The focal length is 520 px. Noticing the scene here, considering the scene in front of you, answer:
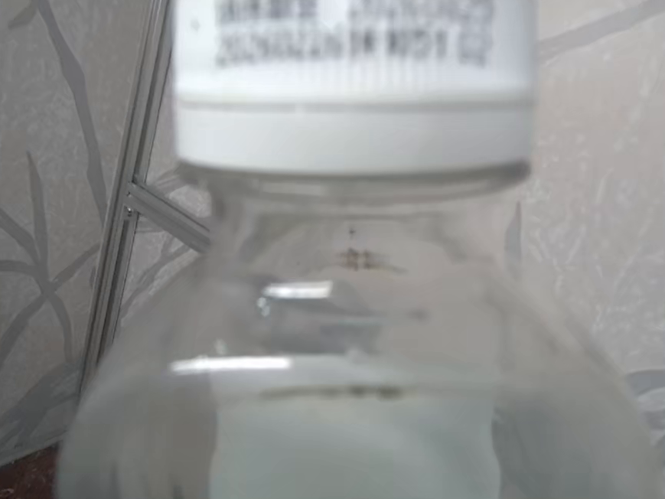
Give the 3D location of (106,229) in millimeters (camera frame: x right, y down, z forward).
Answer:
(-360, -31, 843)

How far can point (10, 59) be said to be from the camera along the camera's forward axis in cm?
63.9

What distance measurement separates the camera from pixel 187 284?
69 mm

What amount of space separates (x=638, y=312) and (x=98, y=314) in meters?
0.79

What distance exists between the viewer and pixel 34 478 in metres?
0.78

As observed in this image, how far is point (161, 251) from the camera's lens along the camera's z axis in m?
0.82

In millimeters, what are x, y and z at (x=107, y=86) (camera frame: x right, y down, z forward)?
(-322, -220, 748)

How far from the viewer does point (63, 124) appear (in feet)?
2.37

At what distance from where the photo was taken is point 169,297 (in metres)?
0.07

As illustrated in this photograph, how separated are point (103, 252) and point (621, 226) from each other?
2.447ft

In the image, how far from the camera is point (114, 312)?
2.915 feet

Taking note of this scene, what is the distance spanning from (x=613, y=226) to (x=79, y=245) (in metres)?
0.74

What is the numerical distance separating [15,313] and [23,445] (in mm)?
244

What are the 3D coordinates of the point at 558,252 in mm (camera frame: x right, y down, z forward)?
(225, 3, 506)

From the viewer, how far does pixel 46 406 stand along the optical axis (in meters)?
0.90

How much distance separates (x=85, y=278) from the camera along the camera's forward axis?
0.85 metres

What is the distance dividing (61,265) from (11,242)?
0.283 feet
